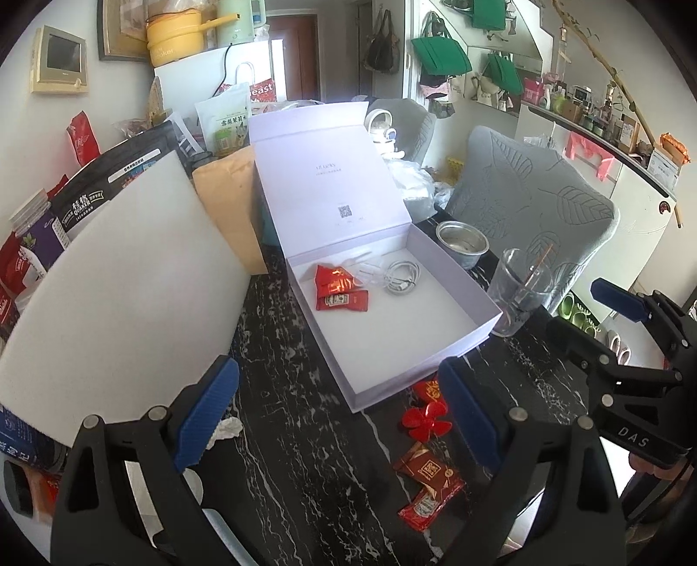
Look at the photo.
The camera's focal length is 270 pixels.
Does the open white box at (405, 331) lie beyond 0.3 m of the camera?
Yes.
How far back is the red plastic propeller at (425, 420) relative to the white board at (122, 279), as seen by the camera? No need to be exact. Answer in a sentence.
Seen from the camera, the red plastic propeller at (425, 420) lies further off than the white board at (122, 279) by about 0.07 m.
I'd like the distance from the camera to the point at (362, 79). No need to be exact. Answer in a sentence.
In camera coordinates, the point at (362, 79) has a depth of 2.48 m.
